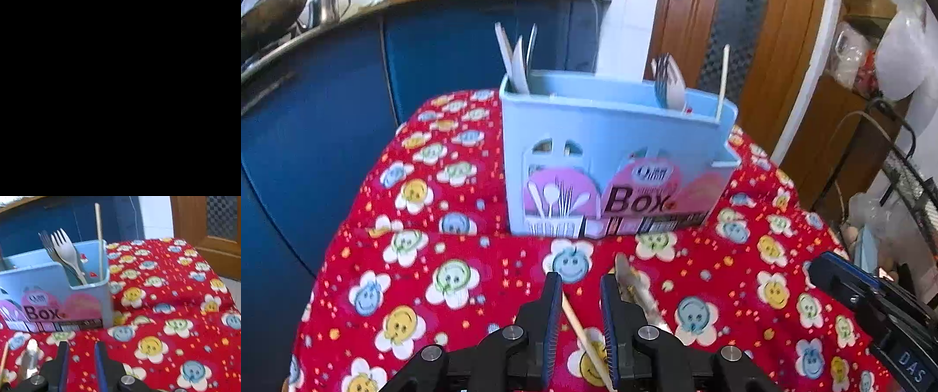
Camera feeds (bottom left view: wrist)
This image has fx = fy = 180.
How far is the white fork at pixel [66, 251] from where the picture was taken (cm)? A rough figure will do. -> About 24 centimetres
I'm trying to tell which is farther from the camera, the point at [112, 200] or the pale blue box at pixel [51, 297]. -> The point at [112, 200]
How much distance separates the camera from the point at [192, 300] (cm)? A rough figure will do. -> About 28 centimetres
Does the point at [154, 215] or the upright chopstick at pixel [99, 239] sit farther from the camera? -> The point at [154, 215]
